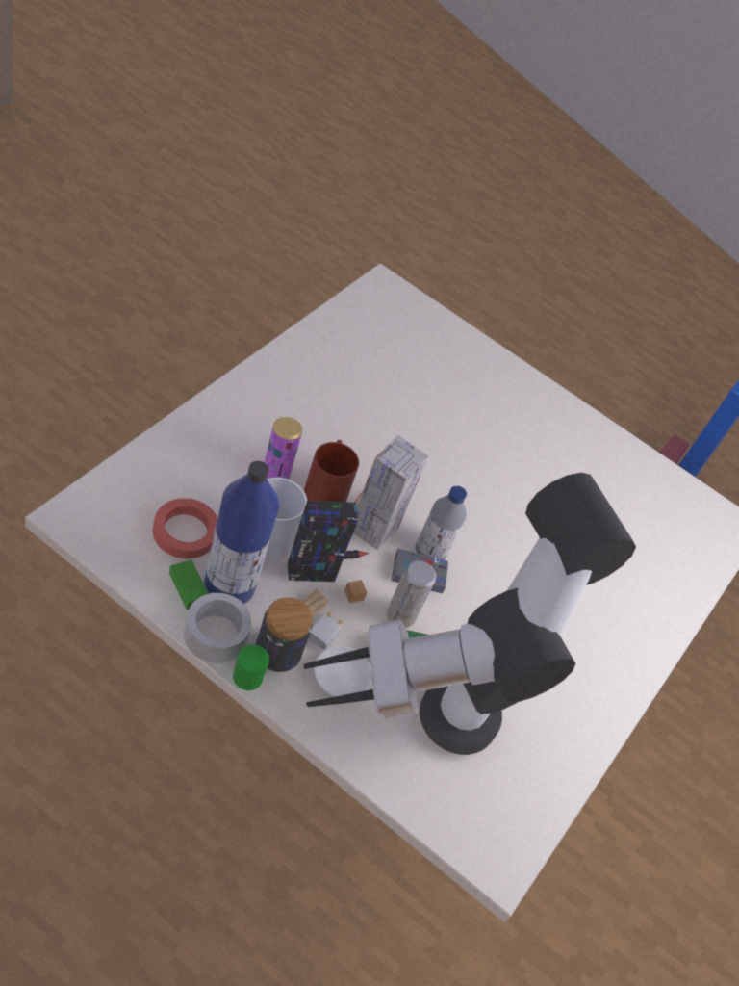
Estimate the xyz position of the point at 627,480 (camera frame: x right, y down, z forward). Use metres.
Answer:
(0.524, -0.026, 2.286)

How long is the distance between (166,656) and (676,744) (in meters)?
1.29

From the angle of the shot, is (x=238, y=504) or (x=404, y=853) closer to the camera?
(x=238, y=504)

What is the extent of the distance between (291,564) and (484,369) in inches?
28.11

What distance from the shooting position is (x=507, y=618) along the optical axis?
1418mm

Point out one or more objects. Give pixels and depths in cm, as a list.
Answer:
- bowl [344, 673]: 184.6 cm
- bottle [443, 524]: 194.9 cm

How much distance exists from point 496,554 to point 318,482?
0.36 meters

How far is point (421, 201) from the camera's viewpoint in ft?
13.25

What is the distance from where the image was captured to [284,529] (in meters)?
1.89

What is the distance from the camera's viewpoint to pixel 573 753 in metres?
1.86

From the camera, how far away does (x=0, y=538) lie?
276.6 centimetres

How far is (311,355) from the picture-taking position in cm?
229.5

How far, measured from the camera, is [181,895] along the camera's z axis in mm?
2336

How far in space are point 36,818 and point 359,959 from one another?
28.96 inches

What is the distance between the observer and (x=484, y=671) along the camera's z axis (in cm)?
142.6

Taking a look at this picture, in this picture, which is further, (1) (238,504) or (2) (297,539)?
(2) (297,539)

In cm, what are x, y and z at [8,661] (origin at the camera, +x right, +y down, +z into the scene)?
(-82.3, 38.5, 256.9)

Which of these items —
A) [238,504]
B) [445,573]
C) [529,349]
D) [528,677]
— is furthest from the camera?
[529,349]
